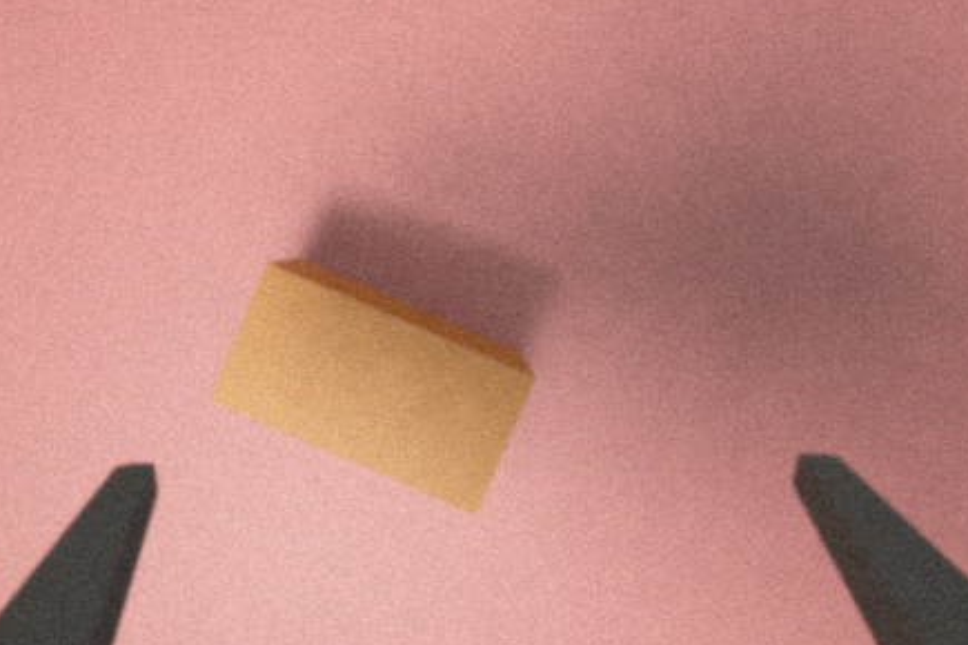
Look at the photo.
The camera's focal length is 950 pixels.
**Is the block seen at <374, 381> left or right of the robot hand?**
Left

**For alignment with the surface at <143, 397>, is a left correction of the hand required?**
Yes

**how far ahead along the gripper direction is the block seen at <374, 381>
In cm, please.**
About 6.2 centimeters

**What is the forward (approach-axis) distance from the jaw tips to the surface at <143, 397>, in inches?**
About 3.8 inches

